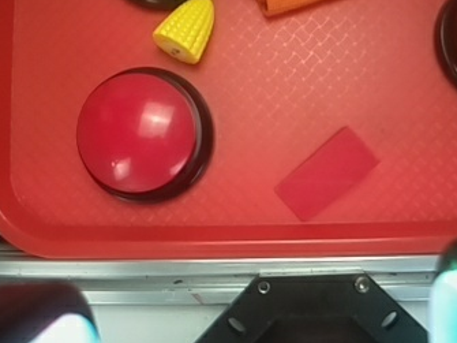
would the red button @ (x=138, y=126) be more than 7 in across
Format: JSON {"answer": false}
